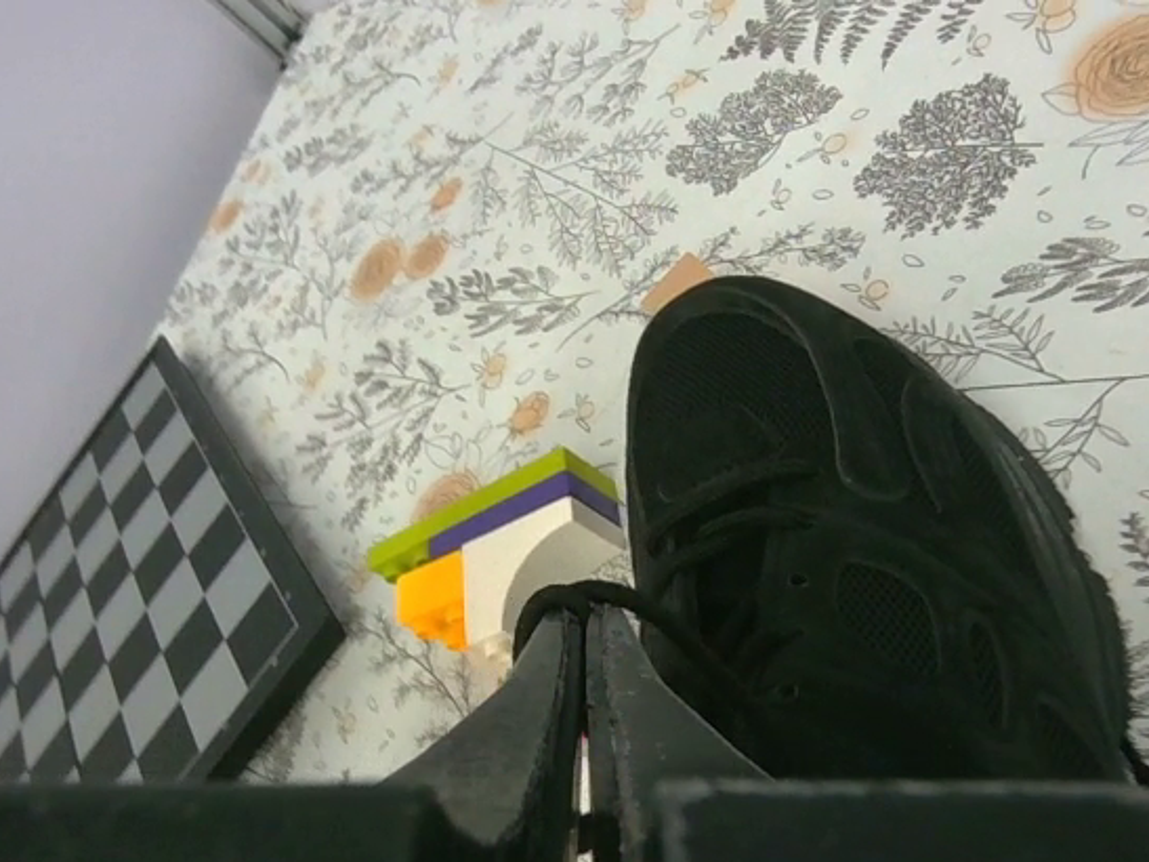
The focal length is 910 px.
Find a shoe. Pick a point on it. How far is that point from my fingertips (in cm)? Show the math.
Where the fingertips would meet: pixel (585, 627), depth: about 14.9 cm
Shoe: pixel (893, 646), depth: about 17.1 cm
Forward = object depth - fingertip depth = 17.1 - 14.9 = 2.2 cm
Right of the fingertips: about 5.8 cm
Down from the fingertips: about 0.6 cm
Straight-line distance = sqrt(forward^2 + right^2 + down^2) = sqrt(2.2^2 + 5.8^2 + 0.6^2) = 6.2 cm
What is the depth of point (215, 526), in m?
0.450
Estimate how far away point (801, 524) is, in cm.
19.4
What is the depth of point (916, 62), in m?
0.327
